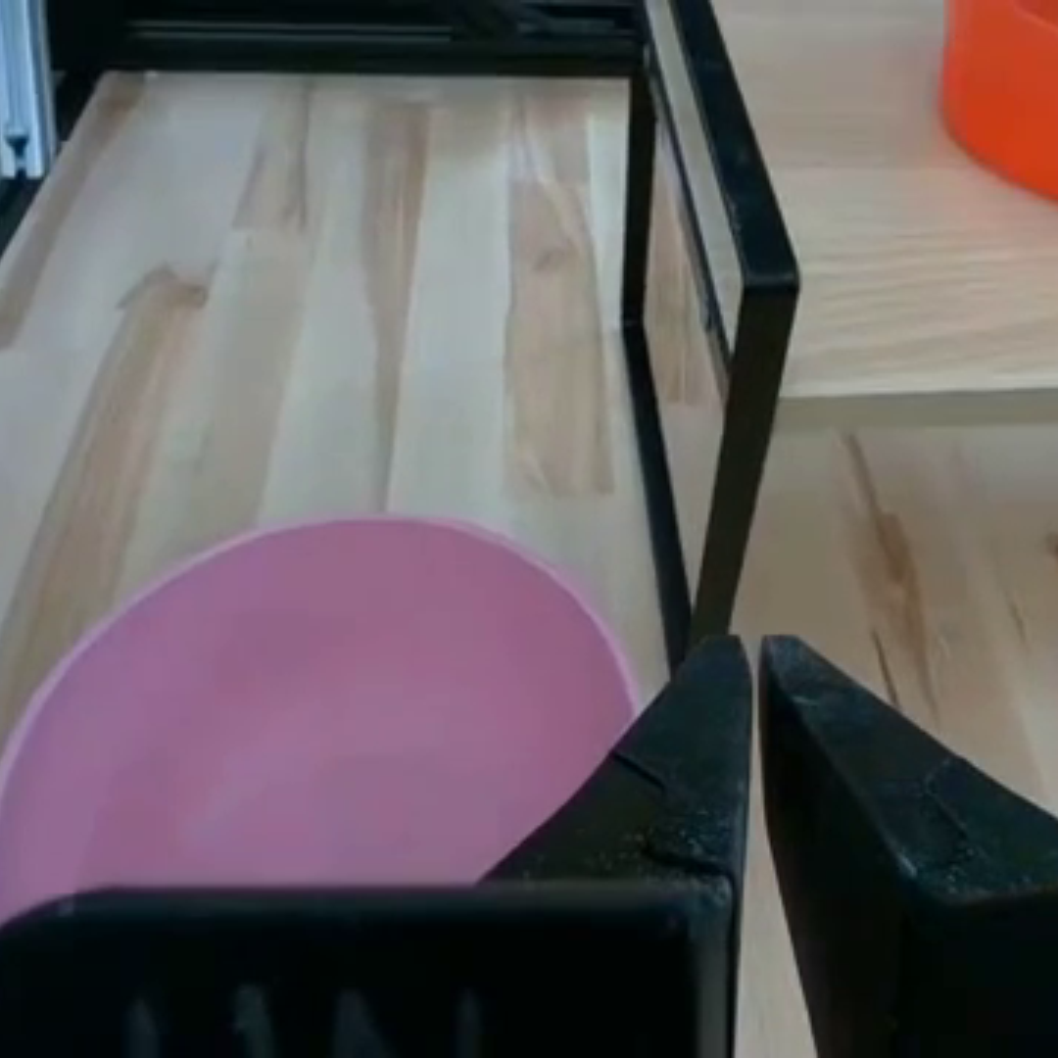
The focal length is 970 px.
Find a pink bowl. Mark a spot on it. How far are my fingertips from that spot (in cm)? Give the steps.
Where the fingertips would meet: pixel (768, 696), depth ≈ 10.9 cm
Pink bowl: pixel (304, 706), depth ≈ 29.0 cm
Ahead = object depth - fingertip depth = 29.0 - 10.9 = 18.1 cm
Right of the fingertips ≈ -12.3 cm
Down from the fingertips ≈ 3.4 cm
Straight-line distance = √(ahead² + right² + down²) = √(18.1² + (-12.3)² + 3.4²) = 22.1 cm
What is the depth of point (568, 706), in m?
0.27
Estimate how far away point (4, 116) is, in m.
0.49
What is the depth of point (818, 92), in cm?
29.4
